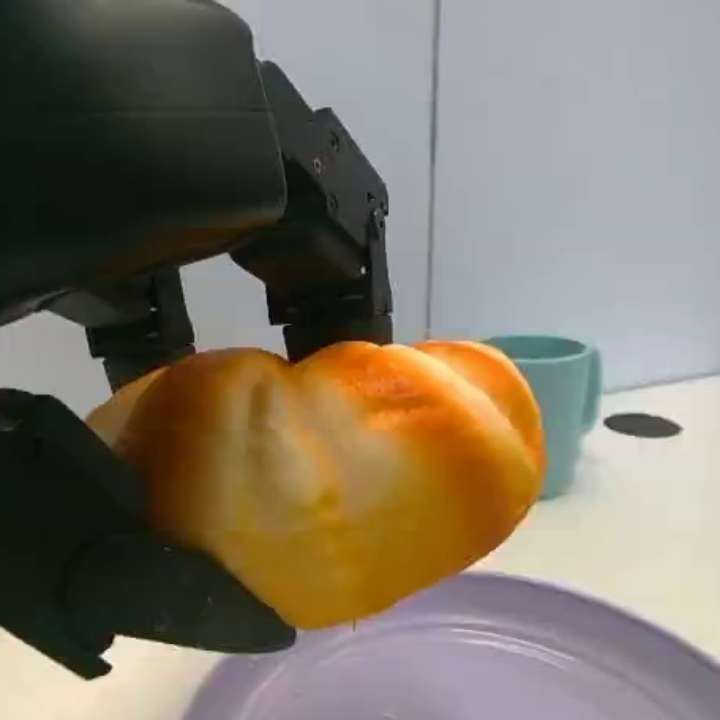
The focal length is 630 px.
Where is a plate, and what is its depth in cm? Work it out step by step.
Position in the image: (488, 663)
Edges: (218, 665), (717, 665)
Size in the image = 717 - 218 = 499 px
Actual size ≈ 19.7 cm
Distance from the camera = focal length · actual size / size in the image = 630 · 19.7 / 499 = 24.9 cm
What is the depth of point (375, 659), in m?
0.281
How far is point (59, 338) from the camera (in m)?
0.451
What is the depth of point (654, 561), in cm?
35.8
